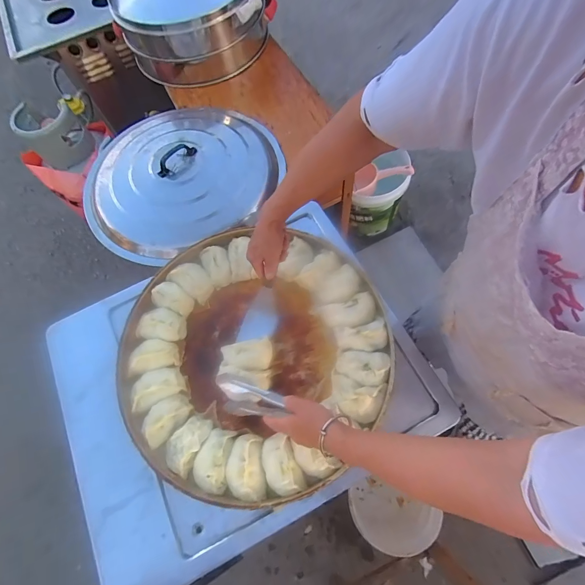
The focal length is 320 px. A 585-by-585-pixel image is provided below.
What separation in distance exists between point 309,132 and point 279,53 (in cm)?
40.1

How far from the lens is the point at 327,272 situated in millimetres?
693

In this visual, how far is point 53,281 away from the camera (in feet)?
5.55

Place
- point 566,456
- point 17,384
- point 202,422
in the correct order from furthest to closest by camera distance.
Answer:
1. point 17,384
2. point 202,422
3. point 566,456

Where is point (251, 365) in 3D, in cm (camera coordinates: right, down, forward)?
(-8.2, 14.6, 63.9)

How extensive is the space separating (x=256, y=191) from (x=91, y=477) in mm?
754

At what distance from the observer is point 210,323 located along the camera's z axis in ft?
2.39

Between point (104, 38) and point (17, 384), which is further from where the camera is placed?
point (17, 384)

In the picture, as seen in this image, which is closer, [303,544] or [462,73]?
[462,73]

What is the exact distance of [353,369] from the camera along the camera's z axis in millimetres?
624

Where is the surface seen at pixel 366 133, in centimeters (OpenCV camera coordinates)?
(9.8, -21.1, 42.6)

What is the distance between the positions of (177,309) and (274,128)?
2.117 feet

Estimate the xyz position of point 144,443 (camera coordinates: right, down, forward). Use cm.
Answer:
(-27.9, 28.5, 60.7)

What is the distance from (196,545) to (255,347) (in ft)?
1.26

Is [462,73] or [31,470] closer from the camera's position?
[462,73]

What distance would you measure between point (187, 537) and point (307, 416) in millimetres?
382

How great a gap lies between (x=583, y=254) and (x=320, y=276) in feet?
1.60

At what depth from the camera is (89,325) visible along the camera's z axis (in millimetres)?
774

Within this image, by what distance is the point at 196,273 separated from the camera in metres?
0.73

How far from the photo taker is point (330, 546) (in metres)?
1.14

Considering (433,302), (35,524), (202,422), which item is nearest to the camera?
(202,422)

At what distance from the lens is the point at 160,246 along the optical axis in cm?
83.1

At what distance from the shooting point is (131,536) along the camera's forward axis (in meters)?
0.61
